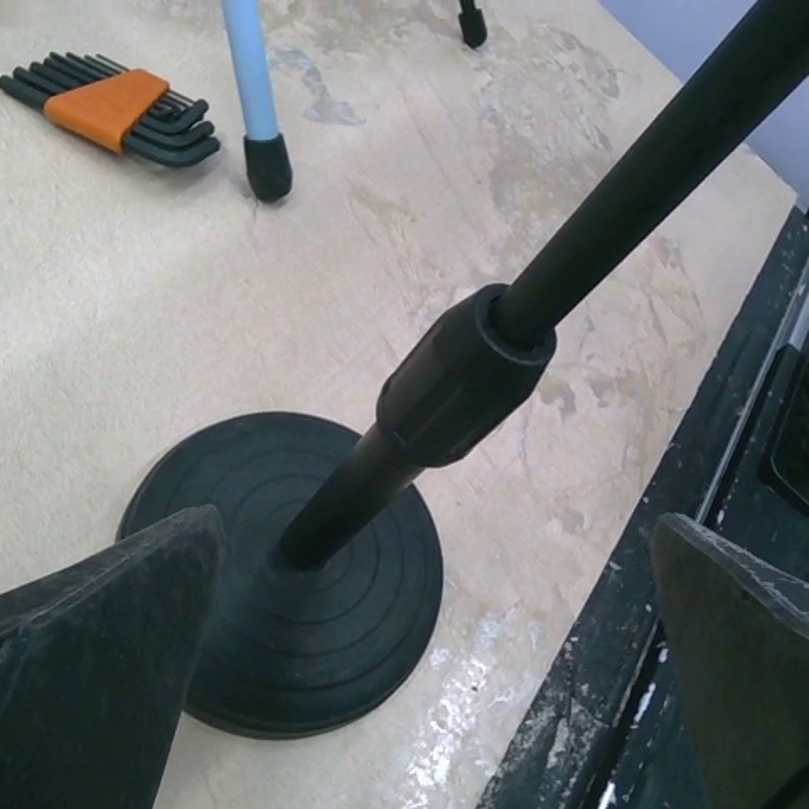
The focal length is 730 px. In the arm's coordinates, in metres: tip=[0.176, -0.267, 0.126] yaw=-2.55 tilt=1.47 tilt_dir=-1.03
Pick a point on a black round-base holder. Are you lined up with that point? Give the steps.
Black round-base holder: at (321, 632)
Going straight down, the gripper lands at: (300, 658)
Error right in the image ≈ 0.006 m
Error up in the image ≈ 0.008 m
Image right, in the arm's axes = (cos(yaw), sin(yaw)) = (cos(-2.55), sin(-2.55)) = (-0.830, -0.558)
Image up, in the arm's axes = (-sin(yaw), cos(yaw)) = (0.558, -0.830)
Move = error right × image right + error up × image up = 0.006 × (-0.830, -0.558) + 0.008 × (0.558, -0.830) = (-0.001, -0.010) m
Target = tip + move = (0.176, -0.267) + (-0.001, -0.010) = (0.175, -0.277) m
Length of the move = √((-0.001)² + (-0.010)²) = 0.010 m
Lined up (within 0.02 m)? 0.010 < 0.02, so yes
